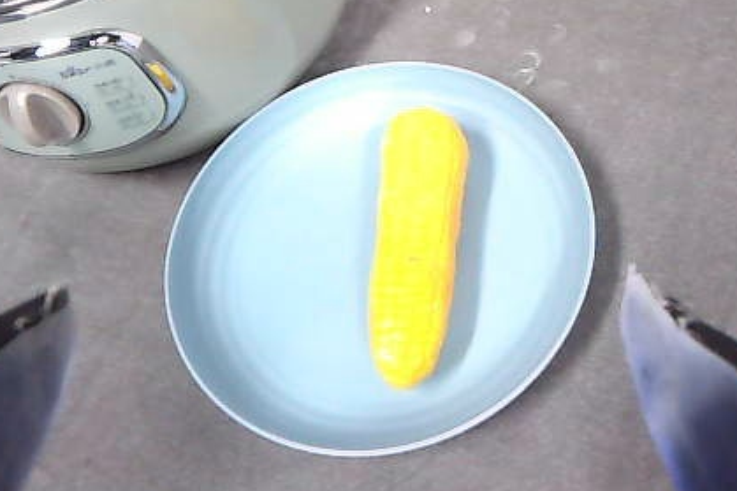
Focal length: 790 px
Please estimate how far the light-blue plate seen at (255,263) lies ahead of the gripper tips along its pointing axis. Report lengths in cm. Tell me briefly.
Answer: 23 cm more.
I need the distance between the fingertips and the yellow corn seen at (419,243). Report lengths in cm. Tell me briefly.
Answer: 21 cm from the fingertips.
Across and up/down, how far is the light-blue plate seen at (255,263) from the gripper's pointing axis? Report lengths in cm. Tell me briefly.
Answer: It's 5 cm to the left and 12 cm down.
